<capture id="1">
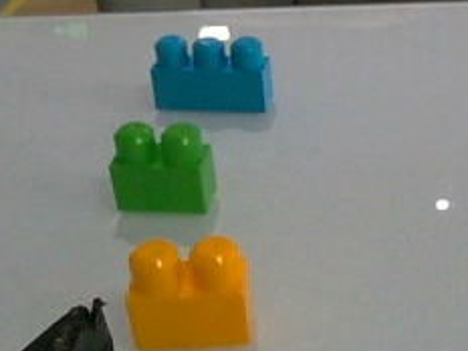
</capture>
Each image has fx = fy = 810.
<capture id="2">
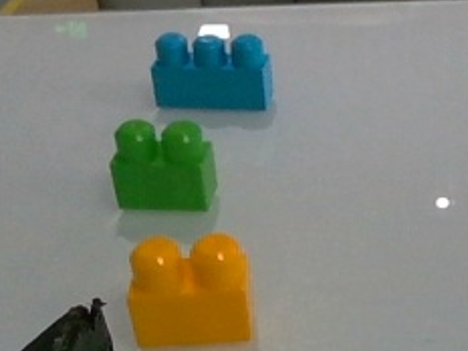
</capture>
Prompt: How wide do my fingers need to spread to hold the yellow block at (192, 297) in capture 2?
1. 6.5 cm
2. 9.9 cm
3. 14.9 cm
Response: 1

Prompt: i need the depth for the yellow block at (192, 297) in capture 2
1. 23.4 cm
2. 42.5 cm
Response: 2

